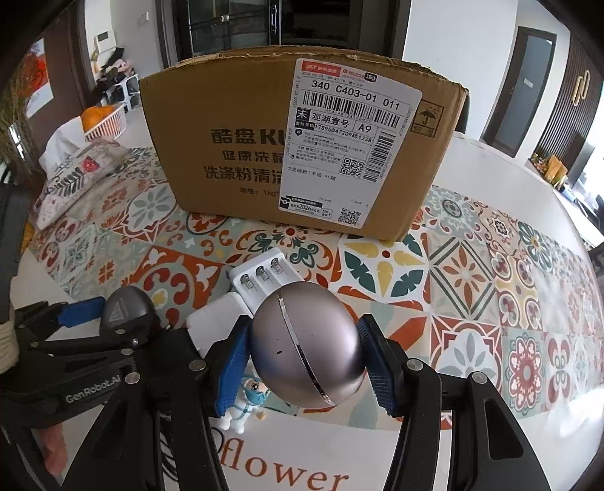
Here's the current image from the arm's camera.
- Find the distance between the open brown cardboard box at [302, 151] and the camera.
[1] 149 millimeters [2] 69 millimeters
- [1]
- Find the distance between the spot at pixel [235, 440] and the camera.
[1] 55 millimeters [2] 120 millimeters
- [2]
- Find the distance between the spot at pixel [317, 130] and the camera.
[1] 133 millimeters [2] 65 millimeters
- [1]
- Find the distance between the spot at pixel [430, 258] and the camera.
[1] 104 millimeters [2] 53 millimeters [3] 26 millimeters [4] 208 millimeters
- [4]
